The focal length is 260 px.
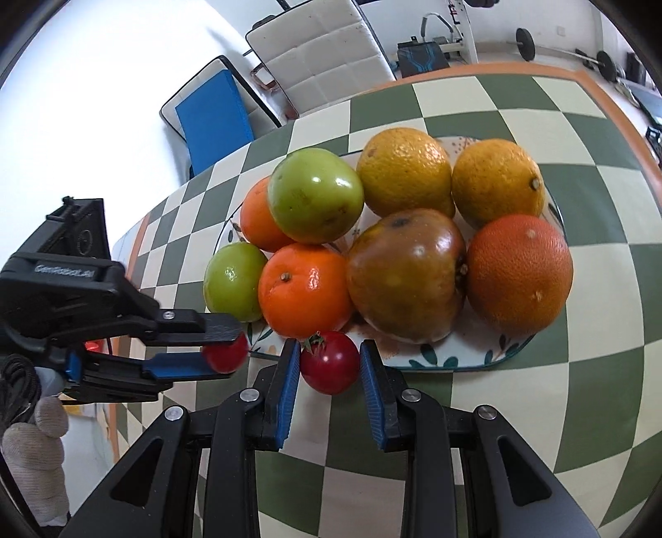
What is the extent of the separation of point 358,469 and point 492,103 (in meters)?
0.337

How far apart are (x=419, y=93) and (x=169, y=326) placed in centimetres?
30.8

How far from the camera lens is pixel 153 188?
785 millimetres

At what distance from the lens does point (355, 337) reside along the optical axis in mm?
155

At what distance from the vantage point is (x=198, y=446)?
60 mm

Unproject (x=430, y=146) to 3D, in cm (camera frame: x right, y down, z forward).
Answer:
(5.7, -7.5, 11.9)

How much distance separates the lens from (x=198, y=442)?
2.38 inches

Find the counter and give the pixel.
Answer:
(600, 199)

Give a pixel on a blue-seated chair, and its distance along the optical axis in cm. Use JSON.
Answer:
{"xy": [215, 112], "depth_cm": 70.2}

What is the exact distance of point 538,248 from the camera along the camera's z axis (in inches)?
2.83

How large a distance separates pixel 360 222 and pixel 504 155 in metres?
0.115

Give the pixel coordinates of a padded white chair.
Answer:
[323, 50]

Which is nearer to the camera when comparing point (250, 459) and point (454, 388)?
point (250, 459)

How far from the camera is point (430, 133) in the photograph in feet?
0.625

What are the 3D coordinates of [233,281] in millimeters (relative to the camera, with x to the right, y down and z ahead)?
(-63, 0, 162)

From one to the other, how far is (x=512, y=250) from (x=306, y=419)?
166 mm

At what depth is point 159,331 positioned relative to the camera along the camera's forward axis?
0.334 feet

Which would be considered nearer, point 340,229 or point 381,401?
point 381,401

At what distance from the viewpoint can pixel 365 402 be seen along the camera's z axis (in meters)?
0.152

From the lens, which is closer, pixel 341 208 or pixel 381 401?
pixel 381 401

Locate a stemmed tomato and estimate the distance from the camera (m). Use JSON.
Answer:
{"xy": [330, 362], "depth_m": 0.113}
